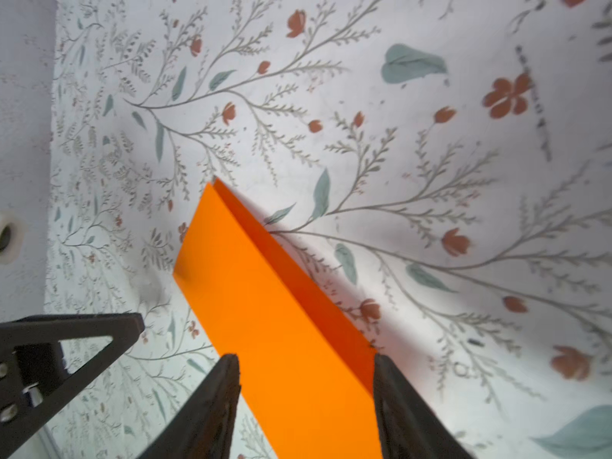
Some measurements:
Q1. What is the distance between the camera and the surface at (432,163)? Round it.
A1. 5 inches.

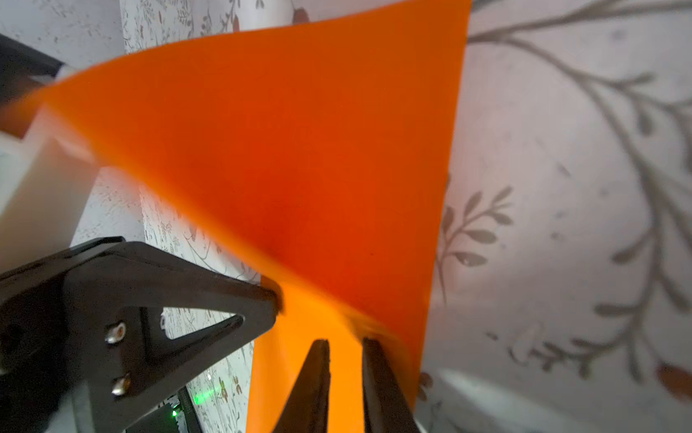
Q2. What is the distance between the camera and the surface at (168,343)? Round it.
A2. 6 inches.

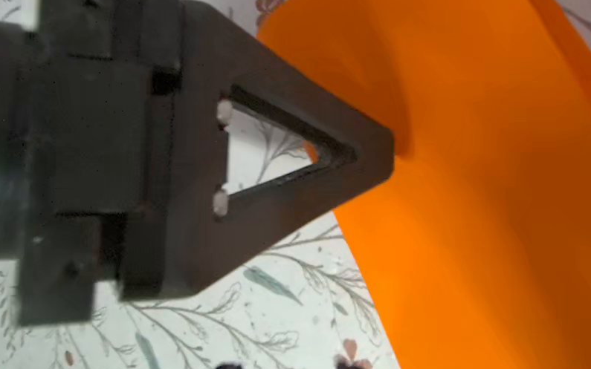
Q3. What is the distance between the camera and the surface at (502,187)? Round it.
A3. 6 inches.

